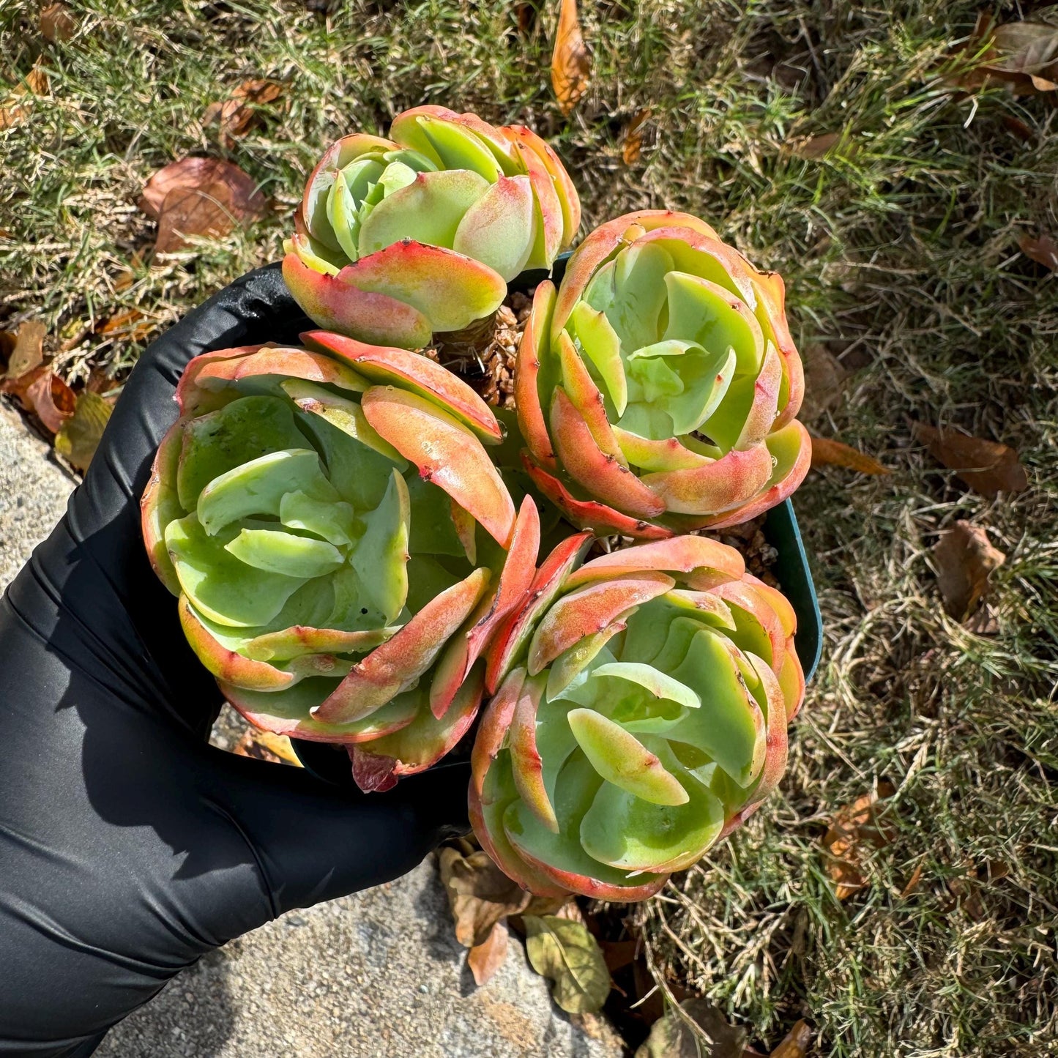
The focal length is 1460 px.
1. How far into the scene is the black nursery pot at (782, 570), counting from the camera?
306 millimetres.
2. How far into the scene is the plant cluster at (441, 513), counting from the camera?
240 millimetres.
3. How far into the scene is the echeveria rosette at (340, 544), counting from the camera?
238 millimetres.
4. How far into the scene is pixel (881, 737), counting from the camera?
392 millimetres.
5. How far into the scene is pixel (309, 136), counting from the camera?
398 millimetres.
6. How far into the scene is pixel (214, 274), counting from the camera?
396 millimetres.
